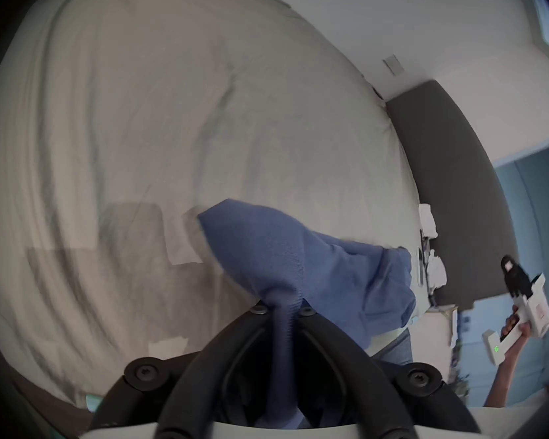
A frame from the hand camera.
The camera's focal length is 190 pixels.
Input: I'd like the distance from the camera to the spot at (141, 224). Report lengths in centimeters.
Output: About 12.3 centimeters.
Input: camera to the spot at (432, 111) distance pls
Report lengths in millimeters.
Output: 793 millimeters.
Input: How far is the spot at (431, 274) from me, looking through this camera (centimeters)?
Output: It's roughly 63.0 centimeters from the lens.
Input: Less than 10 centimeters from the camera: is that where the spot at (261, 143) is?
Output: no
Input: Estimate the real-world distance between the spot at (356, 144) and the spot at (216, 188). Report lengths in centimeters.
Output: Around 38.8 centimeters.
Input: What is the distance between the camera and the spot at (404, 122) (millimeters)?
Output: That's 978 millimeters.
